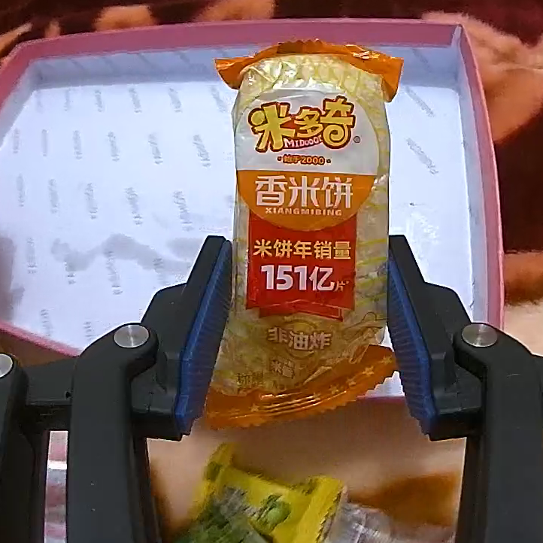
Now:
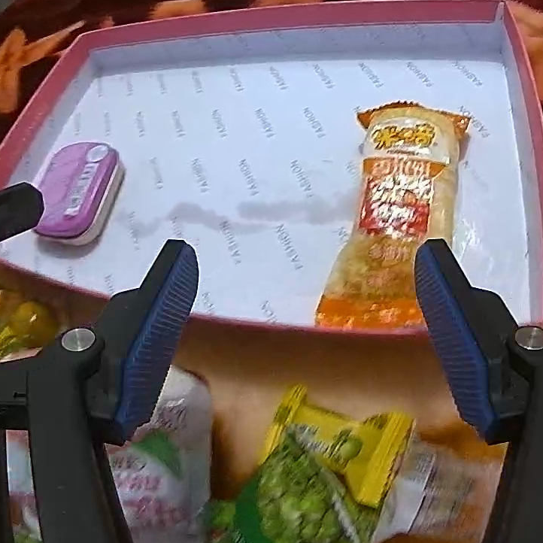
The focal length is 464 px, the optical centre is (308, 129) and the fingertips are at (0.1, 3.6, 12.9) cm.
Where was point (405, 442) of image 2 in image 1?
[335, 506]
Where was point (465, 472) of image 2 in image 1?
[393, 541]
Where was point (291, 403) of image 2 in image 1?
[221, 461]
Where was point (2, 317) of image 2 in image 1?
out of view
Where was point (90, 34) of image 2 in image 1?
[31, 44]
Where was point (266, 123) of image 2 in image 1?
[203, 151]
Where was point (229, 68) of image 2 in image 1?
[169, 87]
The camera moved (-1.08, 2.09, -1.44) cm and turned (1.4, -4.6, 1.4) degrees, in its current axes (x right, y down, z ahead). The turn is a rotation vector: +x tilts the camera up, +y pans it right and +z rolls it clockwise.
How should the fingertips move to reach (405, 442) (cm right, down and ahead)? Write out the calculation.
Match in image 1: (335, 506)
Lens distortion: too large to triangulate
Estimated depth ≈ 11.9 cm
Right of the camera ≈ 3.0 cm
Down from the camera ≈ 9.8 cm
From the fingertips = (right, down, depth) - fingertips = (3.0, 9.8, 11.9) - (0.1, 3.6, 12.9) = (2.9, 6.2, -1.0) cm
Is that point where the fingertips would close? no
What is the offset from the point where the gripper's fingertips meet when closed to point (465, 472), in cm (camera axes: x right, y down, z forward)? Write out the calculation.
Match in image 1: (393, 541)
Lens distortion: too large to triangulate
Estimated depth ≈ 10.5 cm
Right of the camera ≈ 4.7 cm
Down from the camera ≈ 10.3 cm
From the fingertips = (right, down, depth) - fingertips = (4.7, 10.3, 10.5) - (0.1, 3.6, 12.9) = (4.6, 6.7, -2.4) cm
Is that point where the fingertips would close? no
